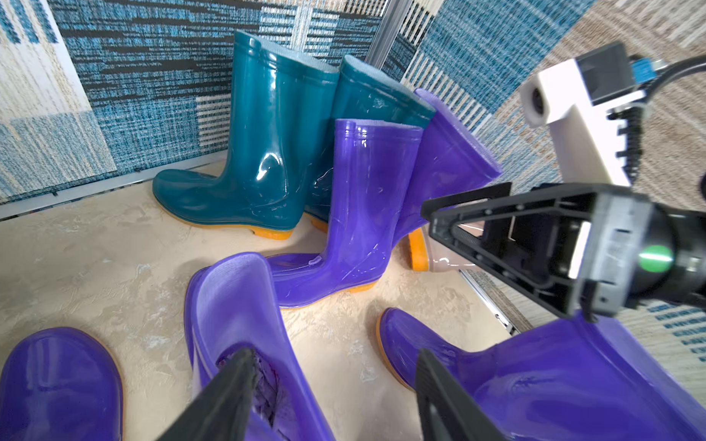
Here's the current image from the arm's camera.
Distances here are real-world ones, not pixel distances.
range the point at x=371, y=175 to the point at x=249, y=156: 175mm
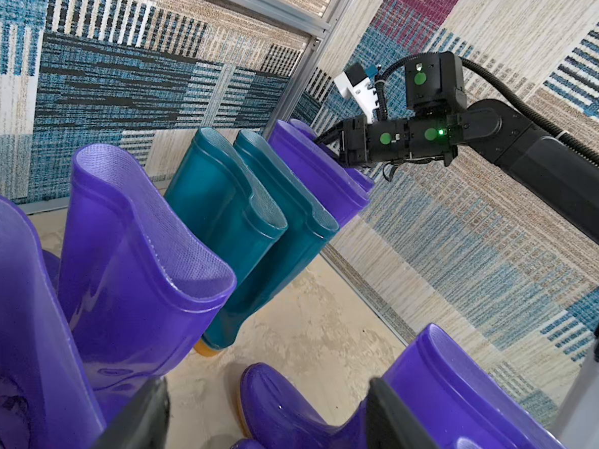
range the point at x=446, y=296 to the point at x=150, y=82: 723mm
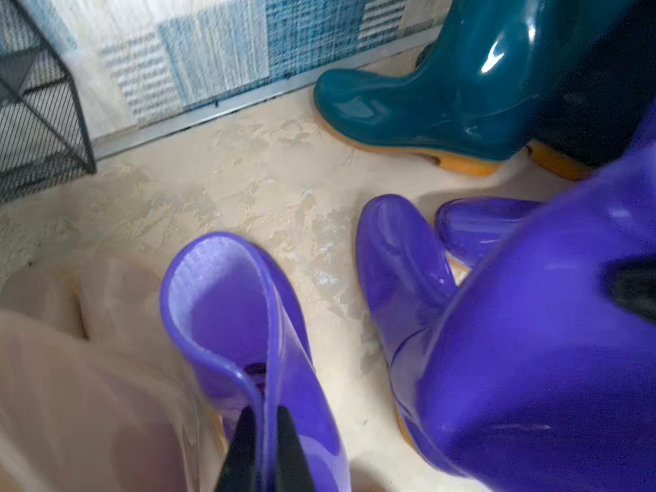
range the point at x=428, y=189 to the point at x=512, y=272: 278mm
